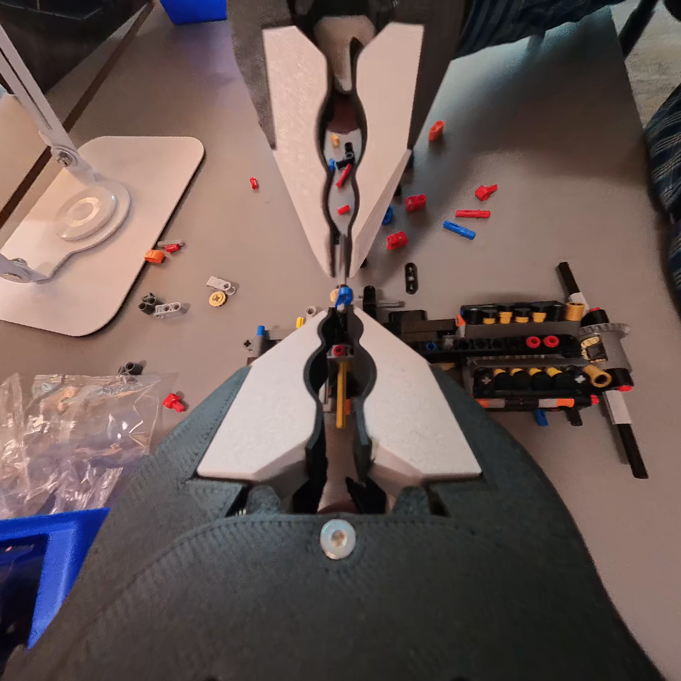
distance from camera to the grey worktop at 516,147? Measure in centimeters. 23 centimeters from the camera.
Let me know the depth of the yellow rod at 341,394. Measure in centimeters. Looks like 15 centimeters.
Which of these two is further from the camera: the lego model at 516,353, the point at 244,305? The point at 244,305, I'd say.
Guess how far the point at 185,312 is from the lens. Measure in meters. The camera is 0.22 meters from the point at 185,312.
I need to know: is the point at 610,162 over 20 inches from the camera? No
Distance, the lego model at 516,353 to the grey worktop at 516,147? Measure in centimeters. Roughly 19 centimeters in a straight line.
